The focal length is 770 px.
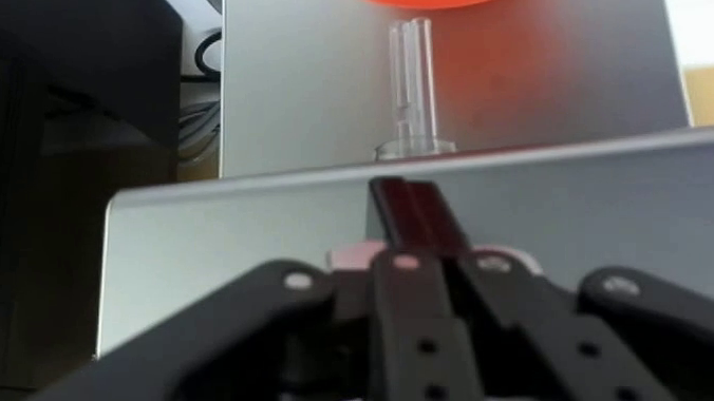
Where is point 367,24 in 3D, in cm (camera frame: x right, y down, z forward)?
(0.4, -7.5, 32.6)

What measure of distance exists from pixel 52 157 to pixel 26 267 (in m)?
0.068

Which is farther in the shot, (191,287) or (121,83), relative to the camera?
(121,83)

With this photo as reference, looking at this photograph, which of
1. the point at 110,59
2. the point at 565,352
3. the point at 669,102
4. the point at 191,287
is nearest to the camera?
the point at 565,352

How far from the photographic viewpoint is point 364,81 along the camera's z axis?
32.1 cm

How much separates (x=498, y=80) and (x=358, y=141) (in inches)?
2.33

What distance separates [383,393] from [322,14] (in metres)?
0.263

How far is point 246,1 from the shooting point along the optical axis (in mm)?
343

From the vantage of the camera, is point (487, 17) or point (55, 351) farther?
point (55, 351)

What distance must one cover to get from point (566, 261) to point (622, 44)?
0.136m

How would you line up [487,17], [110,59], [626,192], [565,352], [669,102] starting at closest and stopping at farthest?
[565,352] → [626,192] → [669,102] → [487,17] → [110,59]

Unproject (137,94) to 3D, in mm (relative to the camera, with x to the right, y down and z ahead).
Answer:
(-159, -77, 546)

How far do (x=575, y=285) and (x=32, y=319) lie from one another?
324 mm

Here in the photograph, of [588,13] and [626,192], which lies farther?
[588,13]

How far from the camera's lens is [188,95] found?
2.062ft

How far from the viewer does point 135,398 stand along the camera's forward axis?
9.2cm

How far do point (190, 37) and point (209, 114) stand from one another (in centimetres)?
6.8

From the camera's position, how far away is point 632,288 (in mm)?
126

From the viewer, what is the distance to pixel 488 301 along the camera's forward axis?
121 millimetres

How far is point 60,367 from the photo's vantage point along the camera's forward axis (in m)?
0.442

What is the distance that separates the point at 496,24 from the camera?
311 millimetres

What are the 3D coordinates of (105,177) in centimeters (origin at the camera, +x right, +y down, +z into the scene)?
(-16.8, -1.5, 50.2)

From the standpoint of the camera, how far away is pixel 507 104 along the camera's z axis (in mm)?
303
